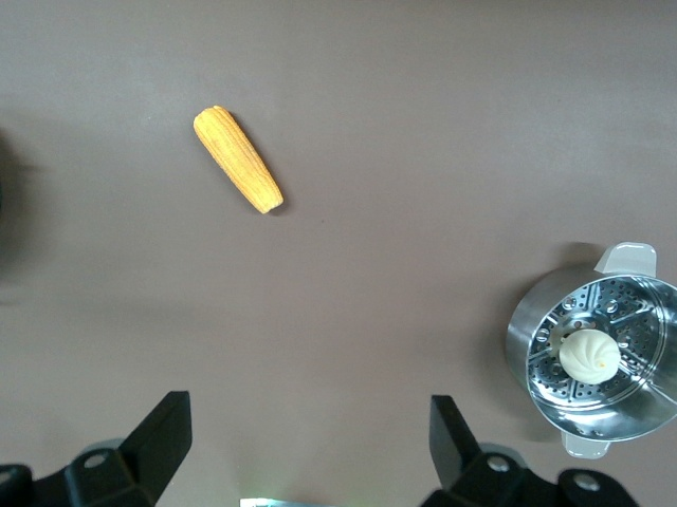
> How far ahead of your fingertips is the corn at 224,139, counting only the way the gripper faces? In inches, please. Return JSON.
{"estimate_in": 15.2}
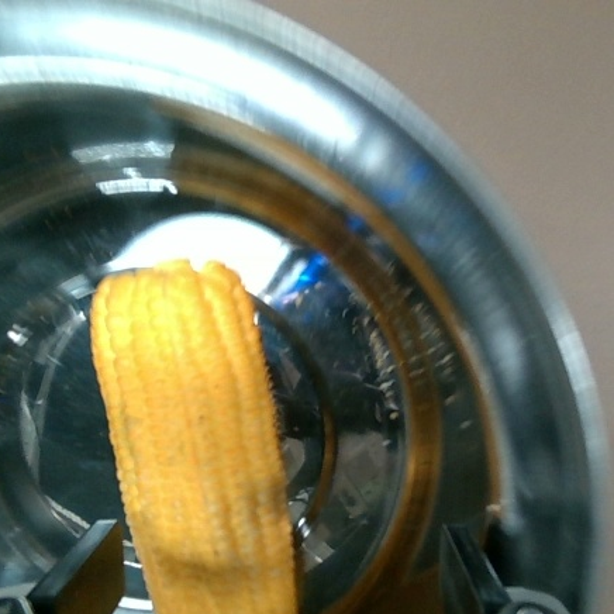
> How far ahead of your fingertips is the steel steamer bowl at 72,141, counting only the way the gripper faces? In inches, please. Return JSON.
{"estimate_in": 0.3}
